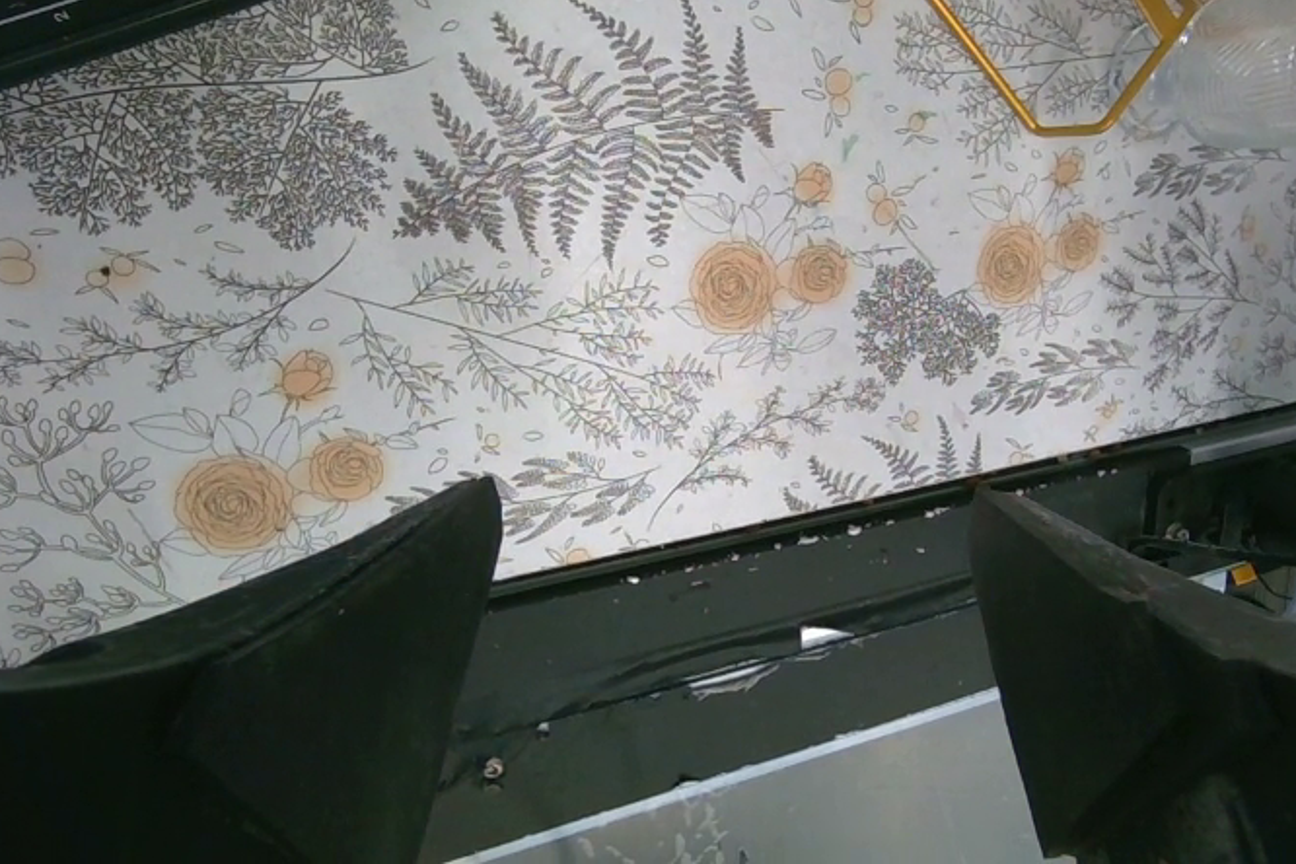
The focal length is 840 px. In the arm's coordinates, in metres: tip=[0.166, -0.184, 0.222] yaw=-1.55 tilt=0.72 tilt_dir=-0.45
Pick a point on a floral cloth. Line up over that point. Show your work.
Floral cloth: pixel (578, 213)
Going straight down, the gripper lands at: (544, 332)
Gap right in the image ≈ 0.015 m
Gap up in the image ≈ 0.048 m
Image right, in the arm's axes = (cos(yaw), sin(yaw)) = (cos(-1.55), sin(-1.55)) = (0.021, -1.000)
Image up, in the arm's axes = (-sin(yaw), cos(yaw)) = (1.000, 0.021)
Move = gap right · image right + gap up · image up = 0.015 · (0.021, -1.000) + 0.048 · (1.000, 0.021) = (0.048, -0.014) m
Target = tip + move = (0.166, -0.184) + (0.048, -0.014) = (0.214, -0.198) m
Length of the move = √(0.048² + (-0.014)²) = 0.050 m
Lined up to begin with (within 0.02 m)? 0.050 ≥ 0.02, so no
